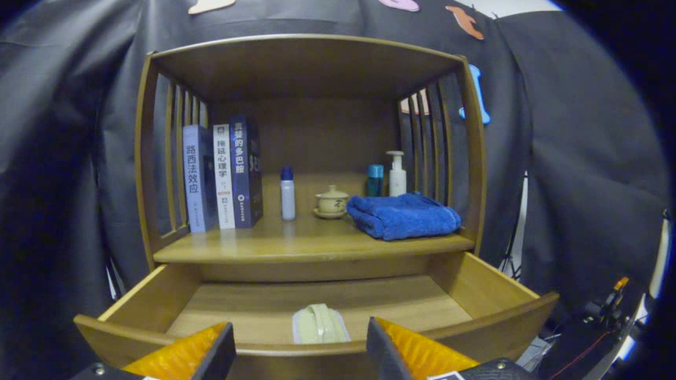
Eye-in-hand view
Query: Where in the image do you see the drawer, and how far from the camera (in cm)?
Result: <335, 378>, 15 cm
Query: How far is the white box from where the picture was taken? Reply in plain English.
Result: I can't find the white box in this picture.
Query: camera to the lidded cup distance pls
Reply in plain English.
Result: Measured from the camera, the lidded cup is 59 cm away.
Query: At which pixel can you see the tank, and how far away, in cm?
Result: I don't see any tank in this image.
Query: Find a small bottle and give the pixel.
Result: <288, 193>
